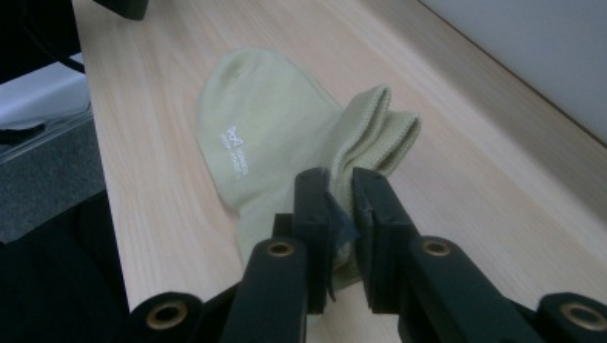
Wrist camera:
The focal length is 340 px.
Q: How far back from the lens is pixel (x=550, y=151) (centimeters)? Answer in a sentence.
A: Seen from the camera, pixel (x=550, y=151) lies at a depth of 16.6 cm.
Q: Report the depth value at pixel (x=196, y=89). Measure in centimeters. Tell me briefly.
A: Pixel (x=196, y=89) appears at a camera distance of 23.4 cm.
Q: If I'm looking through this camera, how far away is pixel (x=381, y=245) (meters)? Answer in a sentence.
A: In this image, the depth of pixel (x=381, y=245) is roughly 0.072 m.
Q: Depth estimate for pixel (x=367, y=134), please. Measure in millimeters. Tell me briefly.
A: Pixel (x=367, y=134) appears at a camera distance of 111 mm.
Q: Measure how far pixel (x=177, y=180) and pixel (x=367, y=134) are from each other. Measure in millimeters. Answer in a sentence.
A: In the real scene, pixel (x=177, y=180) and pixel (x=367, y=134) are separated by 129 mm, point to point.
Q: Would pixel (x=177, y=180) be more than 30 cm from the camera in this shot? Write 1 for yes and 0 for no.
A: 0
